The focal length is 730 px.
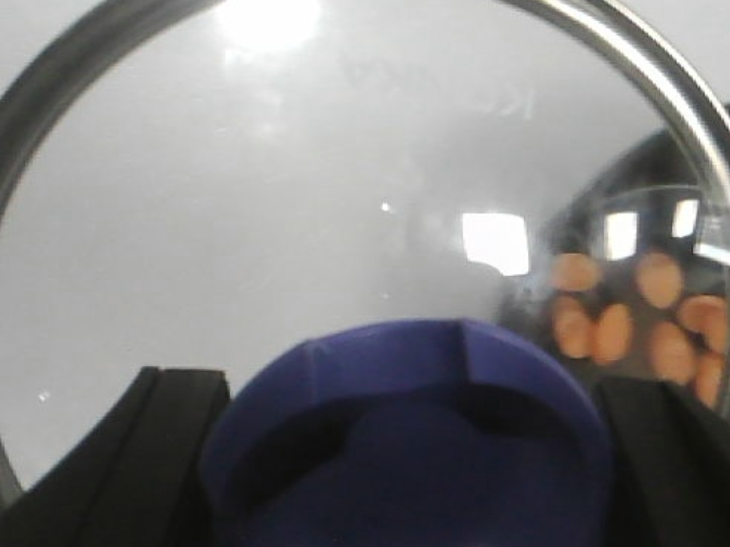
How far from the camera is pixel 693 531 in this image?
0.082m

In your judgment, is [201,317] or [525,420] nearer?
[525,420]

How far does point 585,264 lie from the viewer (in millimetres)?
306

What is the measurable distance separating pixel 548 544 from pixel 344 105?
0.817ft

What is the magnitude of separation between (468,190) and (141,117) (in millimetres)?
143

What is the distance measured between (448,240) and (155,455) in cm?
23.2

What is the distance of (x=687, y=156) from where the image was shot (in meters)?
0.164

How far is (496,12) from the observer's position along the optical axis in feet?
1.050

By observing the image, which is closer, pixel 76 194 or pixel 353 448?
pixel 353 448

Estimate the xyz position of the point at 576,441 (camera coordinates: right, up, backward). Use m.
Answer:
(0.027, -0.021, -0.092)

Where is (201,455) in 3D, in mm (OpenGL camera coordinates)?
(-20, -23, -93)

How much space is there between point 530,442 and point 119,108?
0.272 m

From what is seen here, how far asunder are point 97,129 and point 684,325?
0.855 ft

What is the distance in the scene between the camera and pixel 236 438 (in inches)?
3.54

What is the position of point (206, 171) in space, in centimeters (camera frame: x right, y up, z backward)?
(-6.7, 4.4, -31.4)

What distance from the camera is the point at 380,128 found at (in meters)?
0.316

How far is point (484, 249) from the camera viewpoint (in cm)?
31.1

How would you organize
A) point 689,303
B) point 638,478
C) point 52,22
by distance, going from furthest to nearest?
point 52,22, point 689,303, point 638,478

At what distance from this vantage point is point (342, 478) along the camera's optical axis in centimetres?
9.4

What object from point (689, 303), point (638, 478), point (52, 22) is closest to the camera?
point (638, 478)

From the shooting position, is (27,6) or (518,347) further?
(27,6)

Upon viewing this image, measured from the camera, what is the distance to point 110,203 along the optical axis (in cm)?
31.3

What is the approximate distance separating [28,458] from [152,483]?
0.816 feet
